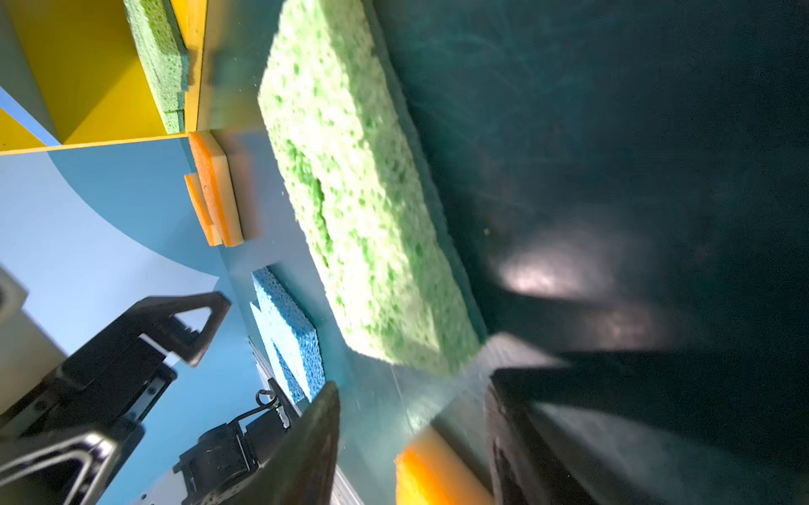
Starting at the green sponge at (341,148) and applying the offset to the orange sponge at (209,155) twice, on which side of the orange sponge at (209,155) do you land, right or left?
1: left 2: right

1

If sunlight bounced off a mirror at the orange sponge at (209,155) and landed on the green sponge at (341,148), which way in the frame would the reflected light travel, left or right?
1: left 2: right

2

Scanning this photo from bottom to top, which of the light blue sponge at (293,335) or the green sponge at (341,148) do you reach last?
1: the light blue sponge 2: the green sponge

2

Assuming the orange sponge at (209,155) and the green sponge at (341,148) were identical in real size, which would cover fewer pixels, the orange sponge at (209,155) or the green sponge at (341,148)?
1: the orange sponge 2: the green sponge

1

